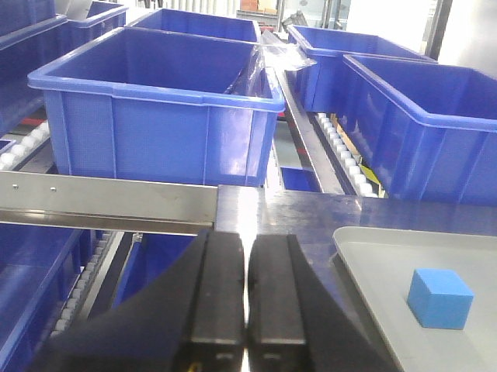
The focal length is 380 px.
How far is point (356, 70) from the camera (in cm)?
83.2
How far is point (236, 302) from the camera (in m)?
0.09
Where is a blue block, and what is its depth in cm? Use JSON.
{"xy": [439, 297], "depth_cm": 31.0}
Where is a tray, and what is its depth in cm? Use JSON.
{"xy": [365, 256], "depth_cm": 41.6}
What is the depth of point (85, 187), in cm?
58.5
